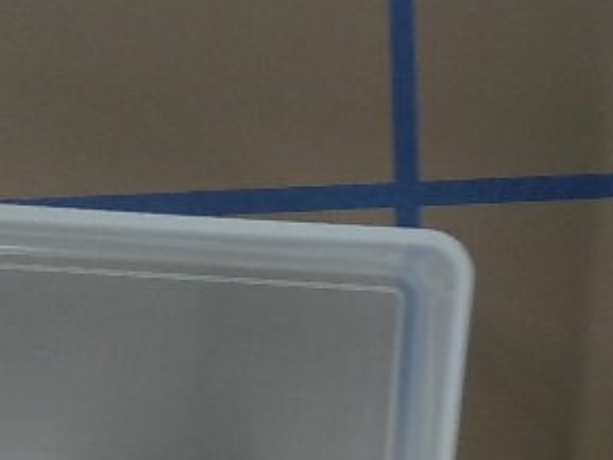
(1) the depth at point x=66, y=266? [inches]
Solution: Approx. 15.6 in
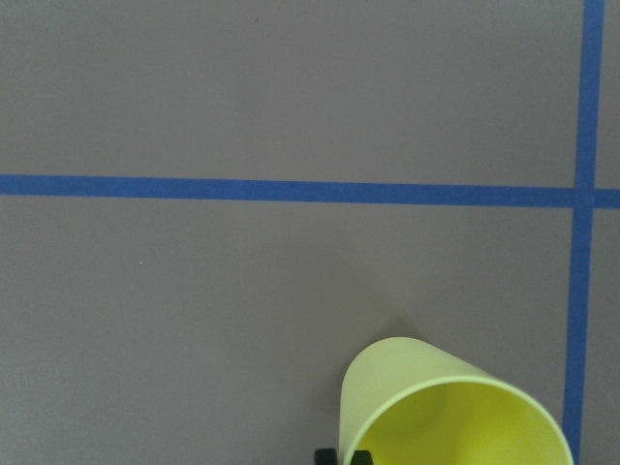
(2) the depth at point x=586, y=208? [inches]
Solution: Approx. 8.8 in
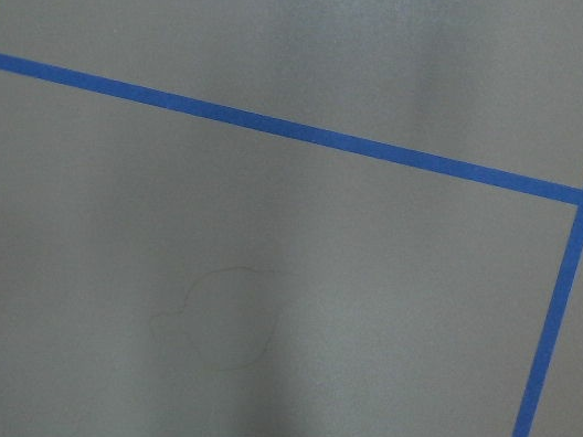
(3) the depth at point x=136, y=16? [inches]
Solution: Approx. 12.6 in
